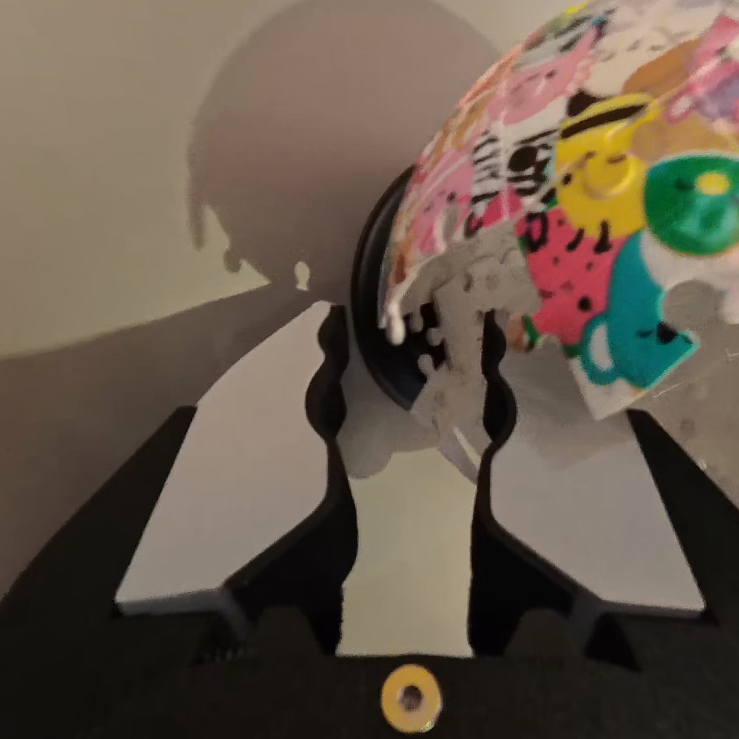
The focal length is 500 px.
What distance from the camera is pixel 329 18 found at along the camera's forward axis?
0.128 metres

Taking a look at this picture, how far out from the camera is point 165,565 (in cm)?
6.9

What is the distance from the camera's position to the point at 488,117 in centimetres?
7.7

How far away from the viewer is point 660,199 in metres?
0.055

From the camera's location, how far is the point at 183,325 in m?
0.129

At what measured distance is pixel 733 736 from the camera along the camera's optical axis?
0.046m

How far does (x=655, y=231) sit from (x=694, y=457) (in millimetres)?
41

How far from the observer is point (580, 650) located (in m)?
0.063

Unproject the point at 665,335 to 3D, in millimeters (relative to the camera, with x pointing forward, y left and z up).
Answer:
(55, -35, 4)

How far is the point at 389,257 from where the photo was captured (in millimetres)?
103

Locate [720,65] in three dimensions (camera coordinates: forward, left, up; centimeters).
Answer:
(5.4, -4.2, 3.6)

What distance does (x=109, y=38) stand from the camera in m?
0.110

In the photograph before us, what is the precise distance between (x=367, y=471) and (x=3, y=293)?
0.104m

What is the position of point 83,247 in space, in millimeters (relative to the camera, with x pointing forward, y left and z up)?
(116, 62, 28)
